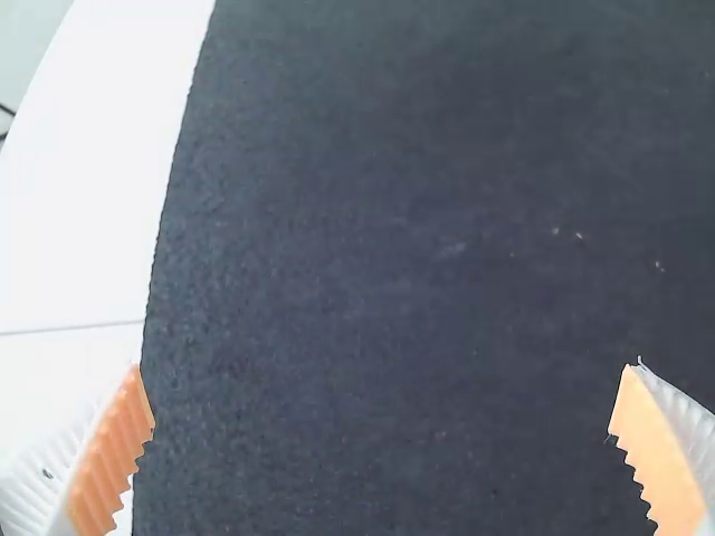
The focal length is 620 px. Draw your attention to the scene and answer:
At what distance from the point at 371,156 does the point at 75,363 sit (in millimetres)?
277

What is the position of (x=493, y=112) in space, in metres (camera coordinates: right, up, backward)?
(0.084, 0.130, -0.460)

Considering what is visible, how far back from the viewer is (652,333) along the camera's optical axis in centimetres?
35.6

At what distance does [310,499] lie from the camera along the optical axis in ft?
1.095

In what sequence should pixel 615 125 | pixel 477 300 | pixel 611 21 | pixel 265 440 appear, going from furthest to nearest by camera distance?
pixel 611 21 > pixel 615 125 > pixel 477 300 > pixel 265 440

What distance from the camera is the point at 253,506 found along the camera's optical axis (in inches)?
13.18

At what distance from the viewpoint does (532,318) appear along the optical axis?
1.222ft

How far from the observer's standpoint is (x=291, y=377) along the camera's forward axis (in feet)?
1.222

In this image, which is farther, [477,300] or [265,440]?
[477,300]

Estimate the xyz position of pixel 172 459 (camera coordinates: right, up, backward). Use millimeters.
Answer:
(-134, -114, -354)

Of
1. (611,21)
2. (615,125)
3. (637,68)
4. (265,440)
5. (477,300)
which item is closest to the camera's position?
(265,440)

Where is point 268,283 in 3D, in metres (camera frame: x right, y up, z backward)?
(-0.078, -0.003, -0.408)

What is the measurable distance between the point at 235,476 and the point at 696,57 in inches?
20.56

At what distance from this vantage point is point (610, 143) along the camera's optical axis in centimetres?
43.3

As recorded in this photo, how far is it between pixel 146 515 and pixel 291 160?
281mm

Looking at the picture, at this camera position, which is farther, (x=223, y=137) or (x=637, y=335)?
(x=223, y=137)

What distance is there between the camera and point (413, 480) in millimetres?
333

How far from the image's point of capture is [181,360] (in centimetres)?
38.7

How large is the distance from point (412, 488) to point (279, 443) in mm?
84

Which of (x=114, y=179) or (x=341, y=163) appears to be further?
(x=114, y=179)

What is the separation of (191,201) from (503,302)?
24.6 centimetres

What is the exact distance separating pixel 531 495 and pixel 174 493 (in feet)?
0.703

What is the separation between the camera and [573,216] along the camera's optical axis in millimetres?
404
